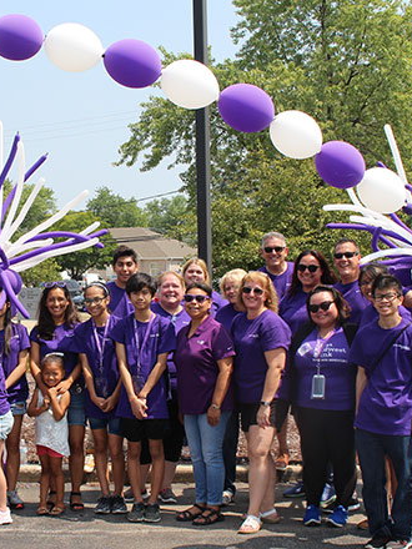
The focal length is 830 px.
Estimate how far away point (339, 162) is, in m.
5.031
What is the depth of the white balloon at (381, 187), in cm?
497.7
